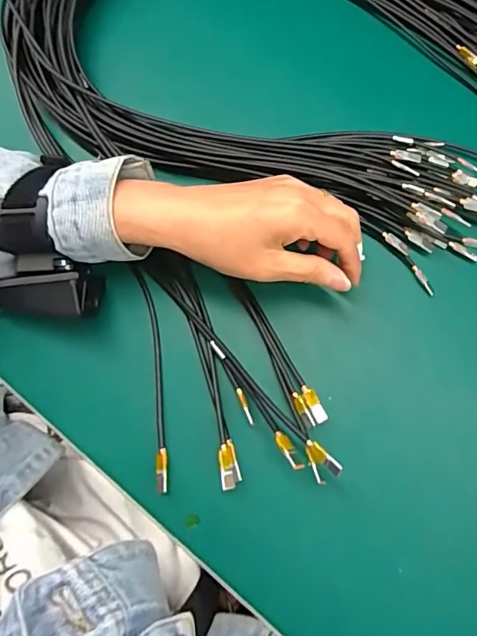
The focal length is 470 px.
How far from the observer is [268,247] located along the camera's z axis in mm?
284

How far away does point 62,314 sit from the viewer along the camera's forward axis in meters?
0.378

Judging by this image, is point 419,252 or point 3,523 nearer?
point 3,523

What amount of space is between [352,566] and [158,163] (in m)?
0.310

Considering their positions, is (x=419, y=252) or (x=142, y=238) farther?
(x=419, y=252)

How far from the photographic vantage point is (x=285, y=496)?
1.152 feet

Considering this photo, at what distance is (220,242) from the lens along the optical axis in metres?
0.279

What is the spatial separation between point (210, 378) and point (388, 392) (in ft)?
0.416

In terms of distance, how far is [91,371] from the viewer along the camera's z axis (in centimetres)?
37.7

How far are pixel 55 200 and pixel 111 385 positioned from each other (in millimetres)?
141

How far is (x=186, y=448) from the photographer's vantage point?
364 mm

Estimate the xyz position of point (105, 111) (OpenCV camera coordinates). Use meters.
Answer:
(-0.105, -0.169, 0.364)

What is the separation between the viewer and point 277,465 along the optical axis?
355mm

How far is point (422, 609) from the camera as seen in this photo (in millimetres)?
344

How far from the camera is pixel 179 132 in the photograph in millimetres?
356

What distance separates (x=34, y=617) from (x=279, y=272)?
18.3 centimetres

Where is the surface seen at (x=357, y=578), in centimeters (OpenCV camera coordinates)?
(8.3, 15.6, 34.8)

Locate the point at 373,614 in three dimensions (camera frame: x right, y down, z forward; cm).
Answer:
(9.1, 17.4, 34.4)

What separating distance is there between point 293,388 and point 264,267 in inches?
3.56

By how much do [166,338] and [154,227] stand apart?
0.110 meters
